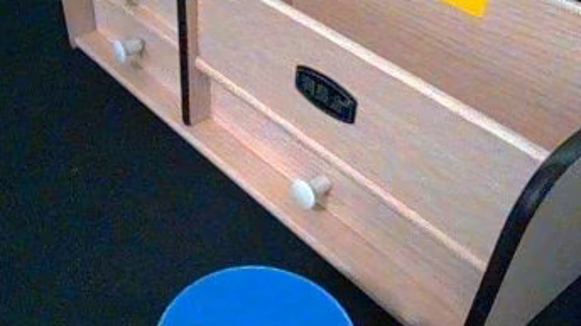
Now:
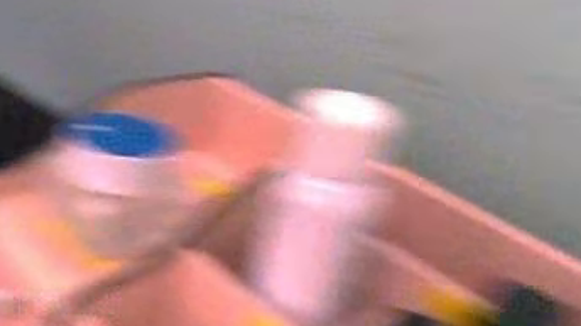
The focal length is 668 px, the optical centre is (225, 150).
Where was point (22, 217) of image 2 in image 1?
out of view
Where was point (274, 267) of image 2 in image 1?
out of view
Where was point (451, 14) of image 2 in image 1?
out of view
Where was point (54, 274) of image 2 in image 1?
out of view
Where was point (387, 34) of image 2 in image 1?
out of view
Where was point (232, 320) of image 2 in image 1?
out of view
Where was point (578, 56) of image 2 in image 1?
out of view
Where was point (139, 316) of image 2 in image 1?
out of view
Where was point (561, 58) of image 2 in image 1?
out of view
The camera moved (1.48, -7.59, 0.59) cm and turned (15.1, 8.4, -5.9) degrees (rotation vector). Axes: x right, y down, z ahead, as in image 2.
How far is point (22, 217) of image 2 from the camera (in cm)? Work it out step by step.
Match in image 1: out of view, so can't triangulate
Estimated depth ≈ 34.7 cm
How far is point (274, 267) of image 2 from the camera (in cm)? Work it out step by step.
Match in image 1: out of view, so can't triangulate
Estimated depth ≈ 28.5 cm
